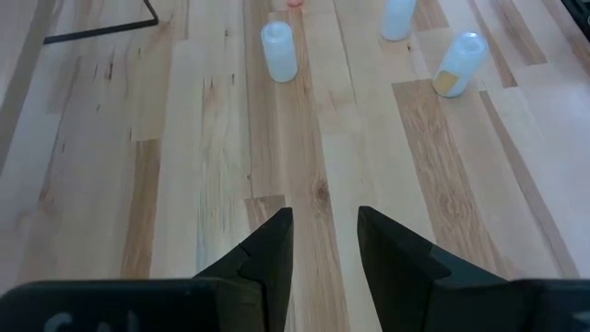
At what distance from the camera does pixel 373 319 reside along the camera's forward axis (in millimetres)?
245

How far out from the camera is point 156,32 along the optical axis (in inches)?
16.03

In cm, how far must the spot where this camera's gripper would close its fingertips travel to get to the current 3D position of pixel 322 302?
17.2

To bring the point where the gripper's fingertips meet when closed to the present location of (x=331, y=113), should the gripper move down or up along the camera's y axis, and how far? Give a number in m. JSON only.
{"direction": "up", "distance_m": 0.081}

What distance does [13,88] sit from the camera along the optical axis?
7.23 inches

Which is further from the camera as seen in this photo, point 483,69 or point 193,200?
point 483,69

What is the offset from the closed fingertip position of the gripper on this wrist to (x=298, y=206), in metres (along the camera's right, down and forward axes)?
(-0.010, 0.016, 0.180)

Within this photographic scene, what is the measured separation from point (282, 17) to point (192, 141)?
0.21 meters

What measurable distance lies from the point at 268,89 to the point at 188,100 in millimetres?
96

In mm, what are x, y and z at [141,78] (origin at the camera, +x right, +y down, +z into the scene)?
(-197, -115, 374)

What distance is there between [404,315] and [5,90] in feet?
0.80

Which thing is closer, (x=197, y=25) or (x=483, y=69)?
(x=483, y=69)

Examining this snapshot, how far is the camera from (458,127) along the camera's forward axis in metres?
0.31

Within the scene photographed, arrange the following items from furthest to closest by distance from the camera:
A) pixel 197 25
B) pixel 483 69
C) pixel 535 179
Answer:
pixel 197 25 → pixel 483 69 → pixel 535 179

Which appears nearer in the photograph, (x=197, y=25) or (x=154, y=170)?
(x=154, y=170)

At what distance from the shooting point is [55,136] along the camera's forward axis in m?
0.35

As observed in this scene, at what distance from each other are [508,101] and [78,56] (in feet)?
1.76

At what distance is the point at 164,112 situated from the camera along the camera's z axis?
1.147 feet

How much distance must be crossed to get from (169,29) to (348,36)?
0.798ft

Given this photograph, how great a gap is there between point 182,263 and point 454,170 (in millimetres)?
276

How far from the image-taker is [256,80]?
358mm

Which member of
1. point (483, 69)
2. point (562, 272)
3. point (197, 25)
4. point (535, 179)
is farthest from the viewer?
point (197, 25)

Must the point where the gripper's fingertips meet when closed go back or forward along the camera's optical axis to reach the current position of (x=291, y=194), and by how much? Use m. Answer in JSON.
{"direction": "forward", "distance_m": 0.186}

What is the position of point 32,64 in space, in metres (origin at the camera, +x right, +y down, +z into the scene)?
(-0.179, -0.072, 0.199)

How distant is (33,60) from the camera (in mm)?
200

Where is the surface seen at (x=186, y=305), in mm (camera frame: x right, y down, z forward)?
(-14, 17, 36)

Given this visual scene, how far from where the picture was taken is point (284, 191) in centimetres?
29.7
